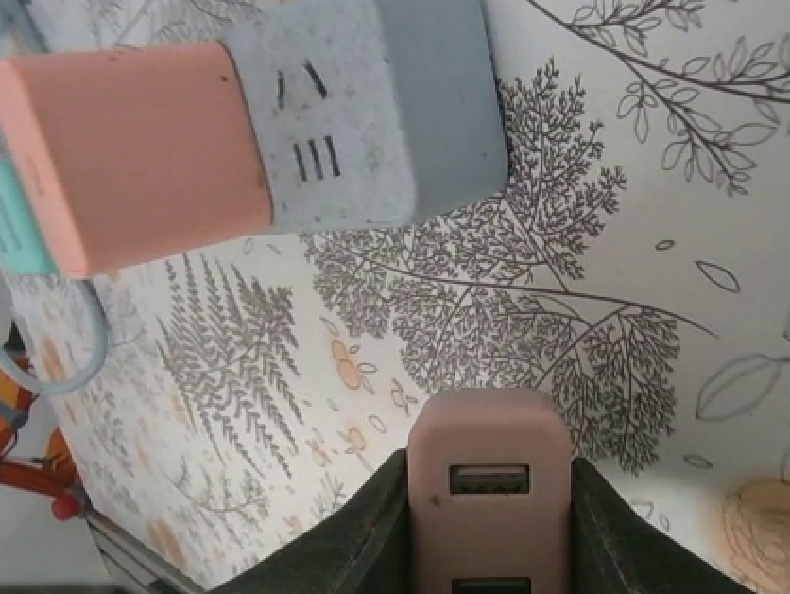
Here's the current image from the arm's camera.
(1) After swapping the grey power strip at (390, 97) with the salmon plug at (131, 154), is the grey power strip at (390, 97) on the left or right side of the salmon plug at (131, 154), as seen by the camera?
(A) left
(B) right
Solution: (A) left
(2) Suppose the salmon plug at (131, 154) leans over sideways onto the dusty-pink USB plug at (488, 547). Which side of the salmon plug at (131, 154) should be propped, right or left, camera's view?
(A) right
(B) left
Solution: (A) right
